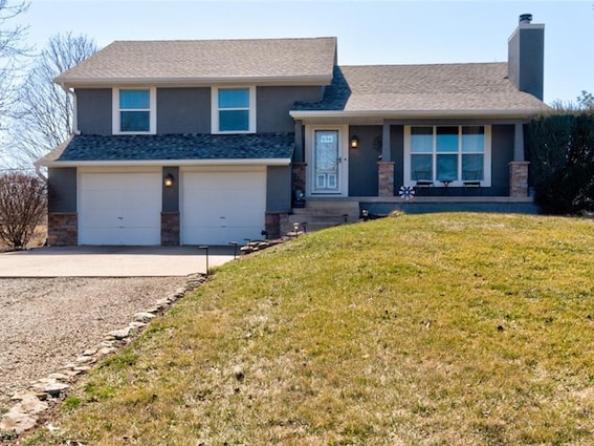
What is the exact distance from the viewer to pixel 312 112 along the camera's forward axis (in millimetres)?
13200

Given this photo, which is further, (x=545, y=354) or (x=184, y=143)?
(x=184, y=143)

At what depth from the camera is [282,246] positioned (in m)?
8.64

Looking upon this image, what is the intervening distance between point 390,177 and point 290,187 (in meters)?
2.69

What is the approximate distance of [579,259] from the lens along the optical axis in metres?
6.11

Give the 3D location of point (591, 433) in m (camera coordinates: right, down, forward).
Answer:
(1.68, 1.20, 2.80)

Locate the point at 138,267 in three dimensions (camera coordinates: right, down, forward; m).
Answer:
(-2.98, 0.83, 9.34)

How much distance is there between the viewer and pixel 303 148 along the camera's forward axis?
13913mm

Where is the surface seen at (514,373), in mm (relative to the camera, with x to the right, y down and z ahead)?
(1537, 1056, 3466)

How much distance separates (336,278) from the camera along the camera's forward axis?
19.0 feet

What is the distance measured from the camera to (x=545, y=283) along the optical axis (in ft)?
17.1

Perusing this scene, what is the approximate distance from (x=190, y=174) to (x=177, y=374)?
1070 cm

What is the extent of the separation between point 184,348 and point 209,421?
1.19 metres

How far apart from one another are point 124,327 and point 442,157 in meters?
11.0

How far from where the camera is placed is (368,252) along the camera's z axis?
22.4 feet

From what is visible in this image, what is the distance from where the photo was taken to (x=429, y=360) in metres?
3.68

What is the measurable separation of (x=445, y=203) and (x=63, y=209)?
10.6m

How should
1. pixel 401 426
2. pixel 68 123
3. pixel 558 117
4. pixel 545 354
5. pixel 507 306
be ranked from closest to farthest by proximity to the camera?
pixel 401 426, pixel 545 354, pixel 507 306, pixel 558 117, pixel 68 123

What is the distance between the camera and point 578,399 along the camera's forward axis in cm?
313

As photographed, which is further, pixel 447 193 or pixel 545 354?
pixel 447 193

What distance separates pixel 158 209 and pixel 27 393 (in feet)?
35.3

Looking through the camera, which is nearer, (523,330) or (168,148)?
(523,330)

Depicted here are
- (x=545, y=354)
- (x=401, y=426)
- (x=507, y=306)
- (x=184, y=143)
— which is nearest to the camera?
(x=401, y=426)
